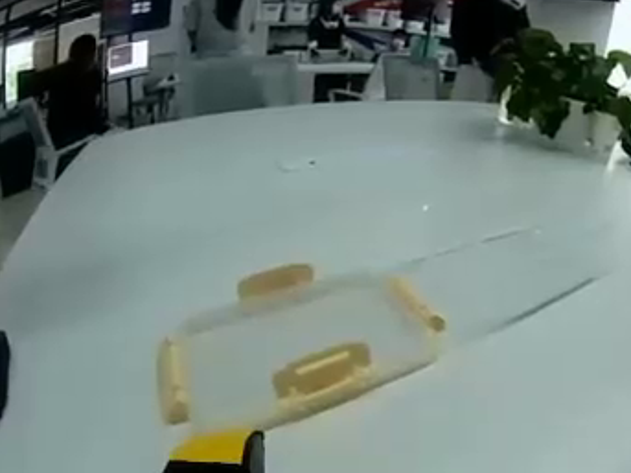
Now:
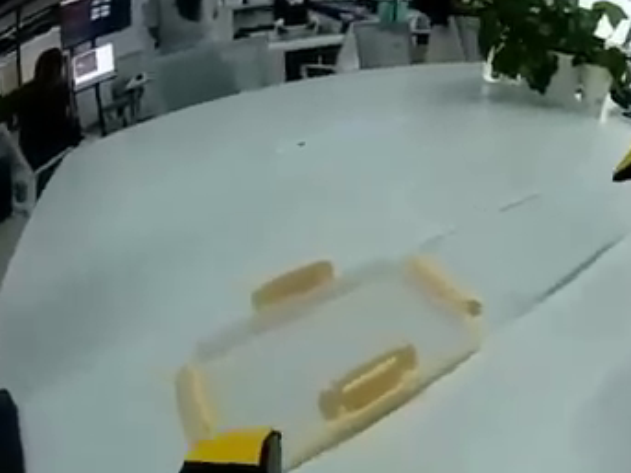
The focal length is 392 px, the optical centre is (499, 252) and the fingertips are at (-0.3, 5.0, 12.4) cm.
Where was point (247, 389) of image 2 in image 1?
[217, 362]
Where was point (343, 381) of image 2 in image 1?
[296, 365]
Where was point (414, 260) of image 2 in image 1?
[394, 278]
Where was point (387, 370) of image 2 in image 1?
[338, 362]
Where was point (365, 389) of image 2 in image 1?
[316, 375]
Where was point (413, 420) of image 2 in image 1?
[359, 412]
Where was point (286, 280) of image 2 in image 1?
[269, 275]
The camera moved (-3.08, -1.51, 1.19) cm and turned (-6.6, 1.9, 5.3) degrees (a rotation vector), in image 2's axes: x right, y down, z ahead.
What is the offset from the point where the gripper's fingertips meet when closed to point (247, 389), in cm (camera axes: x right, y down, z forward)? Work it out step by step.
Same point in image 1: (217, 362)
Lens distortion: too large to triangulate
Estimated depth ≈ 18.4 cm
Right of the camera ≈ -14.7 cm
Down from the camera ≈ 8.0 cm
From the fingertips = (right, down, depth) - fingertips = (-14.7, 8.0, 18.4) - (-0.3, 5.0, 12.4) = (-14.4, 3.0, 6.0) cm
Between the fingers? no
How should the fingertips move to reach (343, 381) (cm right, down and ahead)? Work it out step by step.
Same point in image 1: (296, 365)
Lens distortion: too large to triangulate
Estimated depth ≈ 16.8 cm
Right of the camera ≈ -7.4 cm
Down from the camera ≈ 6.1 cm
From the fingertips = (right, down, depth) - fingertips = (-7.4, 6.1, 16.8) - (-0.3, 5.0, 12.4) = (-7.1, 1.1, 4.4) cm
Between the fingers? no
